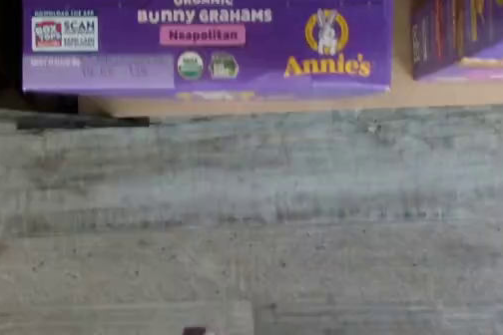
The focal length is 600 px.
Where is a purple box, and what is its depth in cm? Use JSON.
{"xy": [240, 35], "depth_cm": 21.9}
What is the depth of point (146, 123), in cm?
49.6
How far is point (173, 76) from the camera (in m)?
0.22
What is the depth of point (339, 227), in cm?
48.1
